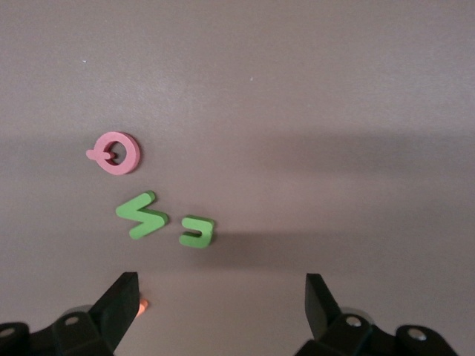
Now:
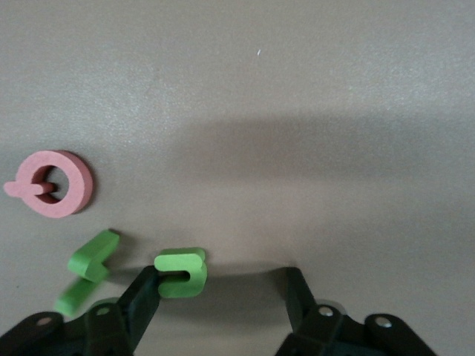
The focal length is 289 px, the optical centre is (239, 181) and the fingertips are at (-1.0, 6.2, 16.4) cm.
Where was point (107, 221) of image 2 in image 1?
[147, 180]
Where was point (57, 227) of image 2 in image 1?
[115, 181]
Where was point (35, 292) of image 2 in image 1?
[97, 224]
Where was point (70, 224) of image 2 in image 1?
[123, 180]
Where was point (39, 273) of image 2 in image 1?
[101, 211]
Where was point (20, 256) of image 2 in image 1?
[90, 199]
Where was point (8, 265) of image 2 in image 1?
[82, 204]
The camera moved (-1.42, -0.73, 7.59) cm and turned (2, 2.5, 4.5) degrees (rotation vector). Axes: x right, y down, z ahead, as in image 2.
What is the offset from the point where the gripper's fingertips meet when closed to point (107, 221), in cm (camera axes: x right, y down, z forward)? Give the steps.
In image 1: (147, 180)
Lens distortion: small
Without the rotation = (147, 180) rotated by (-2, -2.5, -4.5) degrees = (133, 198)
Disparity in x = 133 - 107 = 26 px
Pixels from centre = 133 - 239 = -106 px
Depth = (focal length × move right - pixels from centre × move ahead) / disparity = (289 × (-1.42) - (-106) × 7.59) / 26 = (-410.38 - (-804.54)) / 26 = 394.16 / 26 = 15.2 cm
Right of the camera = (x - centre x) × depth / focal length = (107 - 239) × 15.2 / 289 = -6.9 cm
Down from the camera = (y - centre y) × depth / focal length = (221 - 181) × 15.2 / 289 = 2.1 cm
Offset = (right, down, depth) - fingertips = (-6.9, 2.1, 15.2) - (-1.0, 6.2, 16.4) = (-5.9, -4.1, -1.2) cm
If I closed now, would that point be between the fingertips? no
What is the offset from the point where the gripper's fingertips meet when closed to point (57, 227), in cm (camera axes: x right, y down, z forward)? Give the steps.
In image 1: (115, 181)
Lens distortion: small
Without the rotation = (115, 181) rotated by (-2, -2.5, -4.5) degrees = (100, 202)
Disparity in x = 100 - 57 = 43 px
Pixels from centre = 100 - 239 = -139 px
Depth = (focal length × move right - pixels from centre × move ahead) / disparity = (289 × (-1.42) - (-139) × 7.59) / 43 = (-410.38 - (-1055.01)) / 43 = 644.63 / 43 = 15.0 cm
Right of the camera ≈ -9.6 cm
Down from the camera ≈ 2.4 cm
Offset = (right, down, depth) - fingertips = (-9.6, 2.4, 15.0) - (-1.0, 6.2, 16.4) = (-8.6, -3.8, -1.4) cm
If I closed now, would that point be between the fingertips? no
